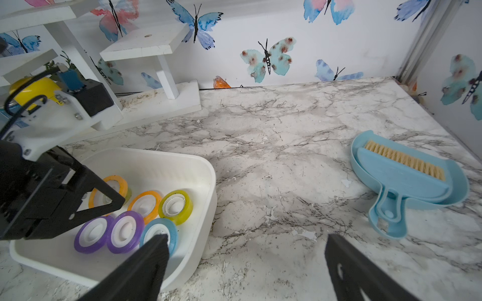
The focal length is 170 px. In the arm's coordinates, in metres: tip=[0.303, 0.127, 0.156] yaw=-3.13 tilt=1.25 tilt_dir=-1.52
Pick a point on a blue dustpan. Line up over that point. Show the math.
Blue dustpan: pixel (435, 195)
Where the gripper would land: (256, 289)
Gap right in the image ≈ 0.246 m
Gap up in the image ≈ 0.091 m
Image right, in the arm's axes = (cos(yaw), sin(yaw)) = (cos(-3.13), sin(-3.13)) = (-1.000, -0.012)
Image up, in the arm's axes = (-sin(yaw), cos(yaw)) = (0.012, -1.000)
Move = gap right * image right + gap up * image up = 0.246 * (-1.000, -0.012) + 0.091 * (0.012, -1.000) = (-0.245, -0.094) m
Goal = tip + move = (0.303, 0.127) + (-0.245, -0.094) = (0.058, 0.033) m
Length of the move = sqrt((-0.245)^2 + (-0.094)^2) = 0.262 m
Lined up before the move (within 0.02 m)? 0.262 >= 0.02, so no
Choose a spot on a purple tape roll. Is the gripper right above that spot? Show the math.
Purple tape roll: pixel (121, 243)
Where the gripper would land: (256, 289)
Gap right in the image ≈ -0.192 m
Gap up in the image ≈ 0.048 m
Image right, in the arm's axes = (cos(yaw), sin(yaw)) = (cos(-3.13), sin(-3.13)) = (-1.000, -0.012)
Image up, in the arm's axes = (-sin(yaw), cos(yaw)) = (0.012, -1.000)
Move = gap right * image right + gap up * image up = -0.192 * (-1.000, -0.012) + 0.048 * (0.012, -1.000) = (0.193, -0.046) m
Goal = tip + move = (0.303, 0.127) + (0.193, -0.046) = (0.496, 0.081) m
Length of the move = sqrt(0.193^2 + (-0.046)^2) = 0.198 m
Lined up (within 0.02 m)? 0.198 >= 0.02, so no
